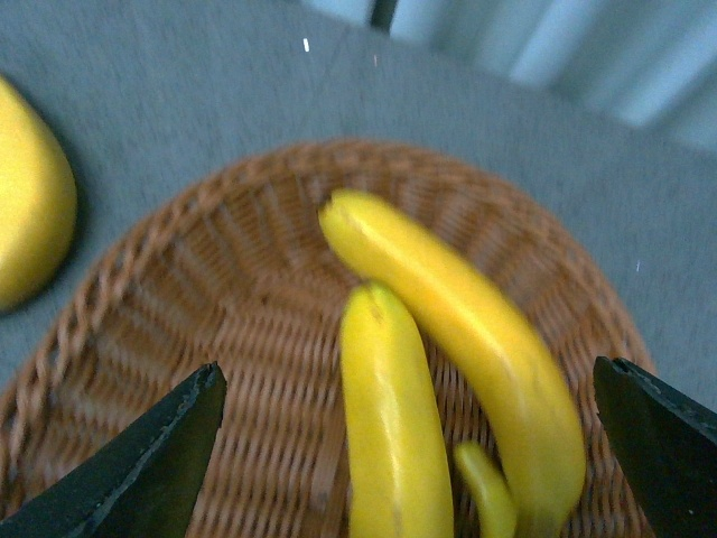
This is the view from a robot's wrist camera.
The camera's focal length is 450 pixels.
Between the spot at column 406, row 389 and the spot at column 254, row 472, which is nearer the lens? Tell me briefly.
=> The spot at column 406, row 389, by the look of it.
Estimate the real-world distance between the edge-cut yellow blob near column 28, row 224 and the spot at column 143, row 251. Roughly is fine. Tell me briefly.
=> It's about 7 centimetres.
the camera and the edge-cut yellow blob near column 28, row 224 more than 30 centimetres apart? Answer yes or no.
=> No.
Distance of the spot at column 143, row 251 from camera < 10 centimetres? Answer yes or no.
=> No.
